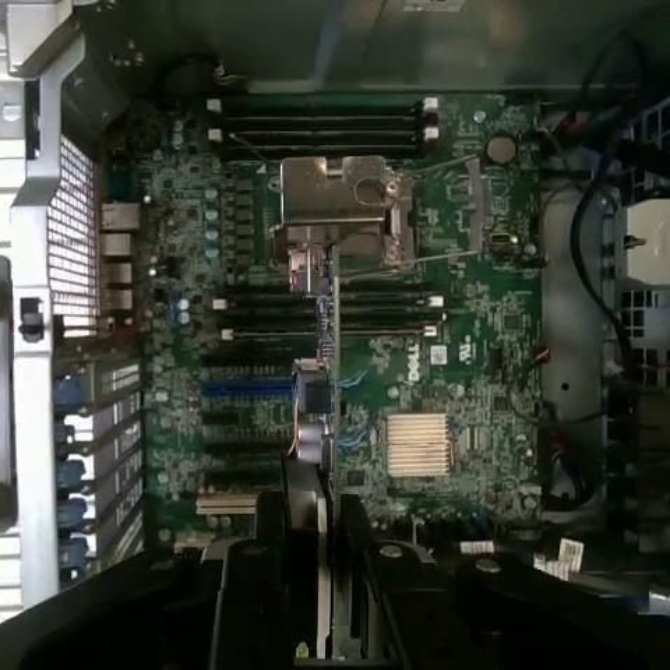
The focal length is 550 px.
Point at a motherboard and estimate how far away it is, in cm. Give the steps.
Location: (434, 377)
Edges: (137, 325), (540, 312)
Span in pixels = sqrt((540 - 137)^2 + (325 - 312)^2) = 403 px
Real span: about 28.5 cm
Depth = focal length * real span / span in pixels = 550 * 28.5 / 403 = 38.9 cm
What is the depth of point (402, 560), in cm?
10.4
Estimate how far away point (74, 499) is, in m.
0.275
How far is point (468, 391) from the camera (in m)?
0.389
